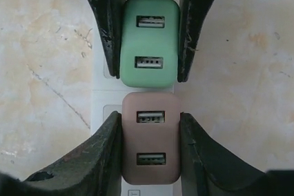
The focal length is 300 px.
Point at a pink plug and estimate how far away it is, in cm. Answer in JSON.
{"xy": [152, 141], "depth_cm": 12.8}
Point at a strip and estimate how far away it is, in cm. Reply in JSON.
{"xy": [103, 95], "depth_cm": 20.4}
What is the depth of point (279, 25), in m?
0.21
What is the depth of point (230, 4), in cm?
21.3
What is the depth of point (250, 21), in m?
0.21
